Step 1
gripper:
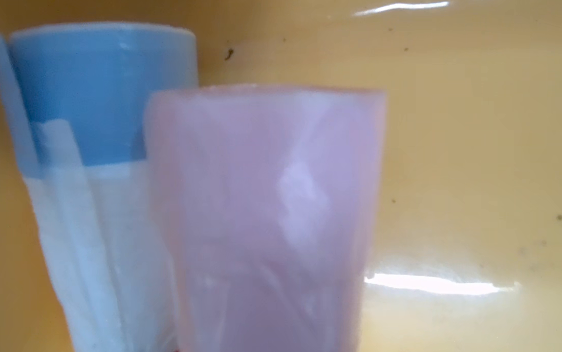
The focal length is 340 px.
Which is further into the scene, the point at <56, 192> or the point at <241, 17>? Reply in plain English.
As for the point at <56, 192> and the point at <241, 17>, the farther away is the point at <241, 17>.
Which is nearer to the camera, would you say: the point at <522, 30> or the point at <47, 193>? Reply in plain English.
Comparing the point at <522, 30> with the point at <47, 193>, the nearer to the camera is the point at <47, 193>.
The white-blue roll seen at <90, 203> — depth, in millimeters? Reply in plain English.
In this image, the depth of the white-blue roll seen at <90, 203> is roughly 81 mm.
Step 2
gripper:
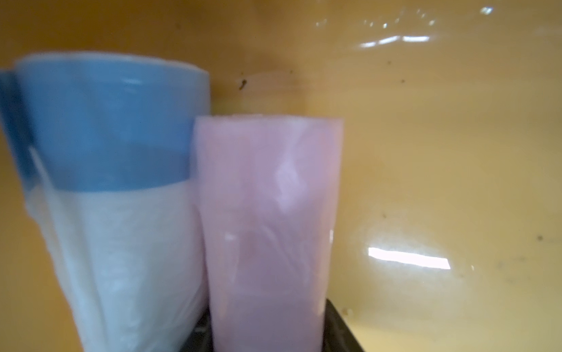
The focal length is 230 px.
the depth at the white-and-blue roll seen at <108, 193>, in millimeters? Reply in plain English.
From the lens, the white-and-blue roll seen at <108, 193> is about 54 mm away.
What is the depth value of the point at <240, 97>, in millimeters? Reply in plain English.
Looking through the camera, the point at <240, 97> is about 85 mm away.
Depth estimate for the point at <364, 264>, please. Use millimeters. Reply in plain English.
The point at <364, 264> appears at a camera distance of 97 mm.
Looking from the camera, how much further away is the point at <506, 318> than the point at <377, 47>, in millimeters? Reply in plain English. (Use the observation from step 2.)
The difference in camera distance, the point at <506, 318> minus the point at <377, 47>, is 21 mm.
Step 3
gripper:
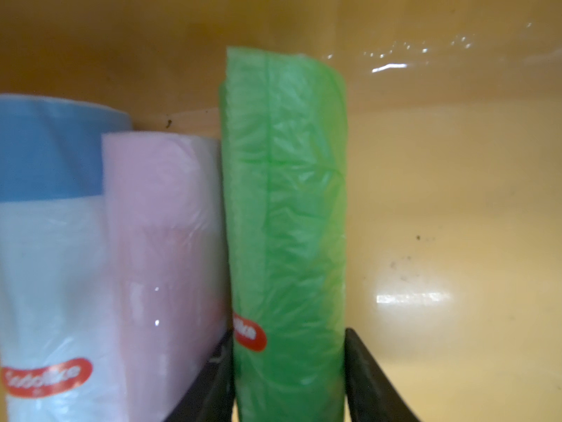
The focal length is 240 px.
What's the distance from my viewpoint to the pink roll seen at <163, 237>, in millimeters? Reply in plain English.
The image puts the pink roll seen at <163, 237> at a depth of 76 mm.
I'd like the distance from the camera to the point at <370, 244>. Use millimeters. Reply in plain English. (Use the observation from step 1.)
From the lens, the point at <370, 244> is about 122 mm away.
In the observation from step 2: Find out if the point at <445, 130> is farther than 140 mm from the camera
No.
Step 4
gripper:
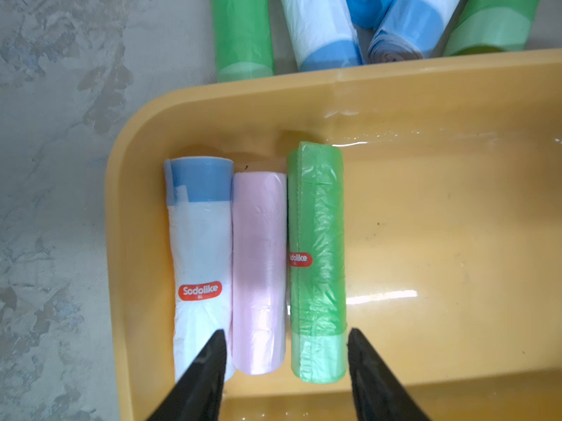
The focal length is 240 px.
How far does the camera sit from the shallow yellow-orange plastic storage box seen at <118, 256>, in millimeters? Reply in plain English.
Along the camera's viewing axis, the shallow yellow-orange plastic storage box seen at <118, 256> is 133 mm out.
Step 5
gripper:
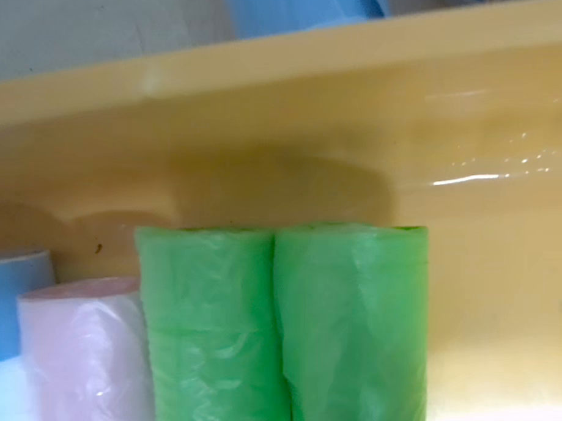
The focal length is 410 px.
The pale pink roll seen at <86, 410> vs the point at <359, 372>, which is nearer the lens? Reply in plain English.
Comparing the pale pink roll seen at <86, 410> with the point at <359, 372>, the nearer to the camera is the point at <359, 372>.
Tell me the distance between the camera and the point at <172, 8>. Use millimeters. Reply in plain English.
The point at <172, 8> has a depth from the camera of 161 mm.
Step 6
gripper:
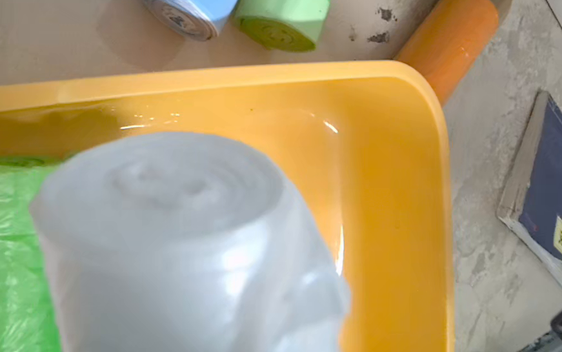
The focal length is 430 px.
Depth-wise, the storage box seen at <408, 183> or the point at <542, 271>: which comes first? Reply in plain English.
Weighing the storage box seen at <408, 183> against the point at <542, 271> for camera distance, the nearer is the storage box seen at <408, 183>.
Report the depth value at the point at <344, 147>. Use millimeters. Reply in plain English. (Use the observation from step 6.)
The distance from the camera to the point at <344, 147> is 320 mm.
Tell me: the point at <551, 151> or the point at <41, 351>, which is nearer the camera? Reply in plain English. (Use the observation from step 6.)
Of the two, the point at <551, 151> and the point at <41, 351>, the one nearest the camera is the point at <41, 351>.
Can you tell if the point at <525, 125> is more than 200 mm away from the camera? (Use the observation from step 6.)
Yes.
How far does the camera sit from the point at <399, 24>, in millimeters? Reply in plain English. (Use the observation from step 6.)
From where the picture was taken, the point at <399, 24> is about 348 mm away.
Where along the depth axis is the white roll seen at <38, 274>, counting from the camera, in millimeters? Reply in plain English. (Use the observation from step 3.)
From the look of it, the white roll seen at <38, 274> is 76 mm from the camera.
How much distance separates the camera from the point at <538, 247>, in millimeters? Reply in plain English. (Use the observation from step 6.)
Looking through the camera, the point at <538, 247> is about 493 mm away.
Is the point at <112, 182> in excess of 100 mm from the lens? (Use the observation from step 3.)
No.
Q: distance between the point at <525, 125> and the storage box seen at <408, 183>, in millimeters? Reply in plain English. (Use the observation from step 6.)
Measured point to point, the point at <525, 125> and the storage box seen at <408, 183> are 250 mm apart.
